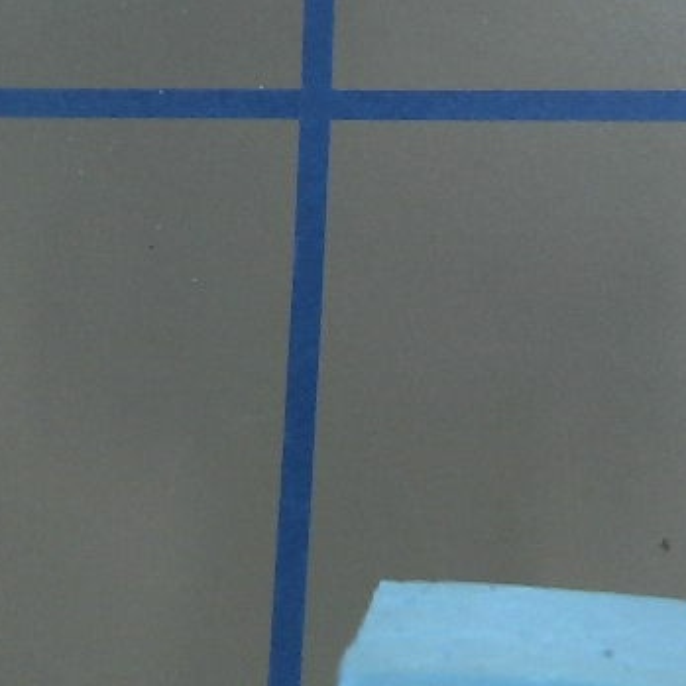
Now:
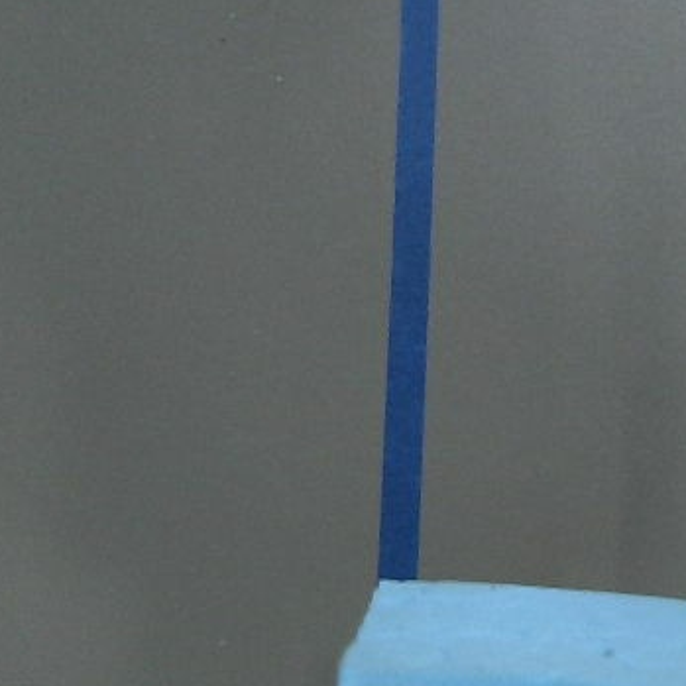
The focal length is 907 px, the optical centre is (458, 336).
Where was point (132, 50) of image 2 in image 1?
[77, 250]
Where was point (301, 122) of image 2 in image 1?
[212, 311]
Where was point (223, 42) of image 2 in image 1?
[150, 244]
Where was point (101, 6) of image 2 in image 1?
[53, 214]
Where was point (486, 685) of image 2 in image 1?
moved
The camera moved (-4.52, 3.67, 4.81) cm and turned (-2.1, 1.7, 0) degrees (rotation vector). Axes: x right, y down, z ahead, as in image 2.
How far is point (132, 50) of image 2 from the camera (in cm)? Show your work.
Match in image 1: (77, 250)
Lens distortion: small
Corrected for the turn = (77, 250) rotated by (2.1, -1.7, 0) degrees = (43, 215)
Parallax in y = 215 - 50 = 165 px
Pixels from centre = 215 - 336 = -121 px
Depth = (focal length × move down - pixels from centre × move ahead) / parallax = (907 × 3.67 - (-121) × 4.81) / 165 = (3328.69 - (-582.01)) / 165 = 3910.7 / 165 = 23.7 cm
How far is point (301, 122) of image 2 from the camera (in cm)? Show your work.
Match in image 1: (212, 311)
Lens distortion: small
Corrected for the turn = (212, 311) rotated by (2.1, -1.7, 0) degrees = (182, 277)
Parallax in y = 277 - 122 = 155 px
Pixels from centre = 277 - 336 = -59 px
Depth = (focal length × move down - pixels from centre × move ahead) / parallax = (907 × 3.67 - (-59) × 4.81) / 155 = (3328.69 - (-283.79)) / 155 = 3612.48 / 155 = 23.3 cm
